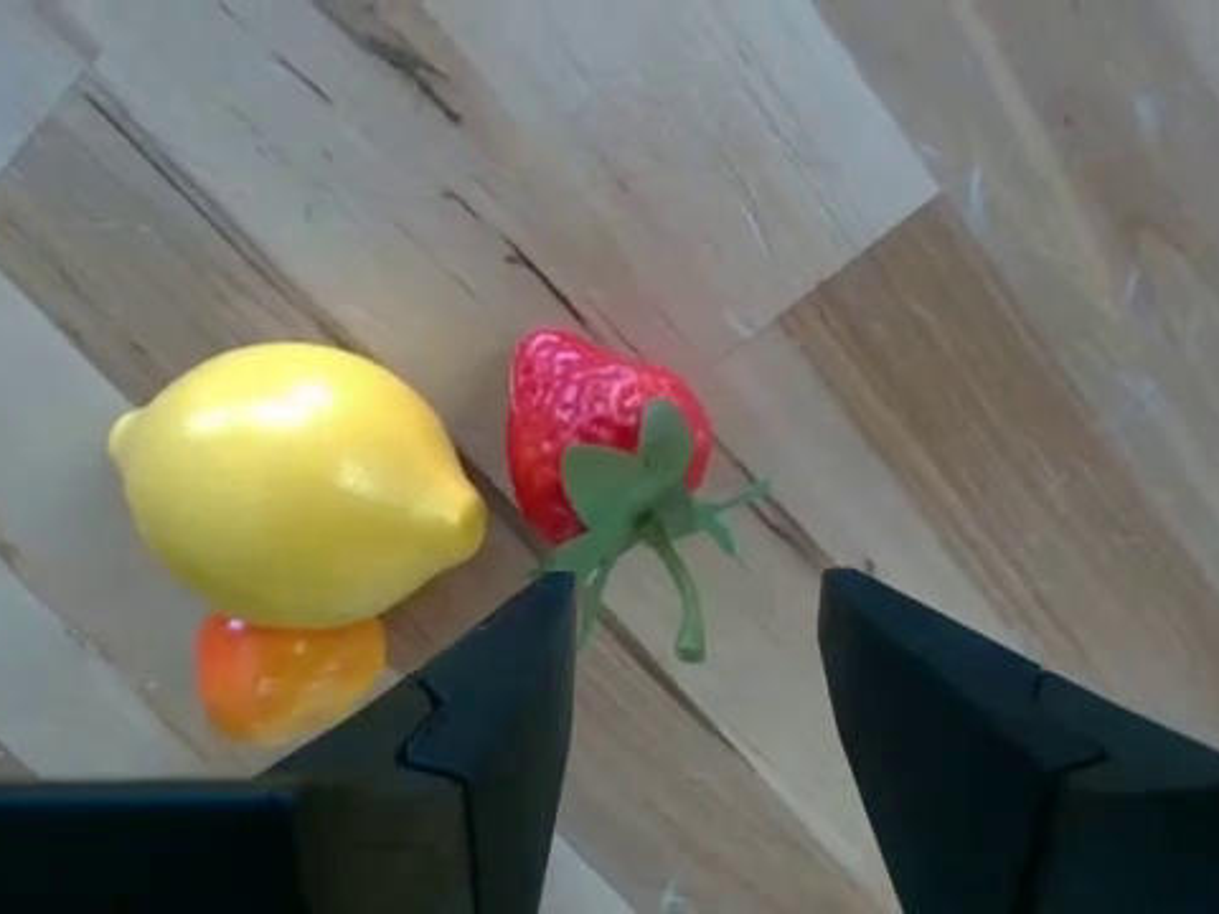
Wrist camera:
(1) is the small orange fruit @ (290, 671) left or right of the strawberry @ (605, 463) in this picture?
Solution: left
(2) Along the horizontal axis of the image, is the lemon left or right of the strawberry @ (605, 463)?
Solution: left
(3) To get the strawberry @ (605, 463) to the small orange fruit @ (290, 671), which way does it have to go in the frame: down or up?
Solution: down
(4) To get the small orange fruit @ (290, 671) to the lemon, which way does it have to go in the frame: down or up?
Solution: up
